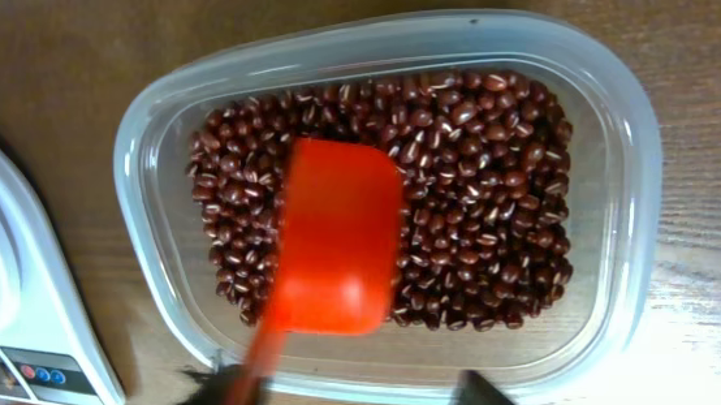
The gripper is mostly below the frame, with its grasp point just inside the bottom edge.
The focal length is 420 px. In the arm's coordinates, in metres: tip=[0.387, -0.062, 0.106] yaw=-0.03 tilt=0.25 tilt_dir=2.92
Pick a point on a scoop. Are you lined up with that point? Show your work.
Scoop: pixel (331, 293)
Going straight down, the gripper lands at: (401, 258)
Gap right in the picture: about -0.014 m
Gap up in the picture: about 0.008 m (measured parallel to the ground, though from here the point appears below the landing spot)
Picture right, in the arm's axes = (cos(yaw), sin(yaw)) = (cos(-0.03), sin(-0.03)) = (1.000, -0.030)
Picture up, in the arm's axes = (-sin(yaw), cos(yaw)) = (0.030, 1.000)
Move = gap right * picture right + gap up * picture up = -0.014 * (1.000, -0.030) + 0.008 * (0.030, 1.000) = (-0.014, 0.008) m
Target = tip + move = (0.387, -0.062) + (-0.014, 0.008) = (0.373, -0.054) m
Length of the move = sqrt((-0.014)^2 + 0.008^2) = 0.016 m
Lined up (within 0.02 m)? 0.016 < 0.02, so yes
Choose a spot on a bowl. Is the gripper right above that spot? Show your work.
Bowl: pixel (394, 366)
Going straight down, the gripper lands at: (401, 258)
Gap right in the picture: about 0.002 m
Gap up in the picture: about -0.033 m
Picture right, in the arm's axes = (cos(yaw), sin(yaw)) = (cos(-0.03), sin(-0.03)) = (1.000, -0.030)
Picture up, in the arm's axes = (-sin(yaw), cos(yaw)) = (0.030, 1.000)
Move = gap right * picture right + gap up * picture up = 0.002 * (1.000, -0.030) + (-0.033) * (0.030, 1.000) = (0.001, -0.033) m
Target = tip + move = (0.387, -0.062) + (0.001, -0.033) = (0.388, -0.095) m
Length of the move = sqrt(0.001^2 + (-0.033)^2) = 0.033 m
Lined up (within 0.02 m)? 0.033 >= 0.02, so no
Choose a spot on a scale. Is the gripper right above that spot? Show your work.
Scale: pixel (22, 350)
Going straight down, the gripper lands at: (401, 258)
Gap right in the picture: about -0.258 m
Gap up in the picture: about -0.114 m
Picture right, in the arm's axes = (cos(yaw), sin(yaw)) = (cos(-0.03), sin(-0.03)) = (1.000, -0.030)
Picture up, in the arm's axes = (-sin(yaw), cos(yaw)) = (0.030, 1.000)
Move = gap right * picture right + gap up * picture up = -0.258 * (1.000, -0.030) + (-0.114) * (0.030, 1.000) = (-0.261, -0.106) m
Target = tip + move = (0.387, -0.062) + (-0.261, -0.106) = (0.126, -0.168) m
Length of the move = sqrt((-0.261)^2 + (-0.106)^2) = 0.282 m
Lined up (within 0.02 m)? 0.282 >= 0.02, so no
